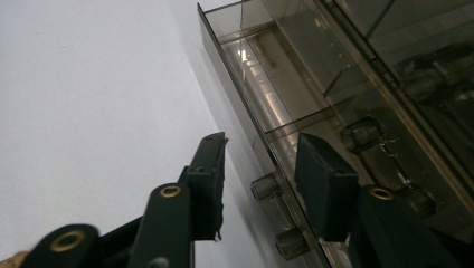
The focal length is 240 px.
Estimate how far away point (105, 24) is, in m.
0.166
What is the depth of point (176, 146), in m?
0.134
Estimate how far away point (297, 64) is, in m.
0.151
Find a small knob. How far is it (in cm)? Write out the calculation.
Position in the image: (264, 187)
Edge pixels: (253, 193), (277, 183)
Size in the image = sqrt((277 - 253)^2 + (193 - 183)^2) = 26 px
True size ≈ 1.1 cm
Depth = focal length * true size / size in the image = 240 * 1.1 / 26 = 10.2 cm
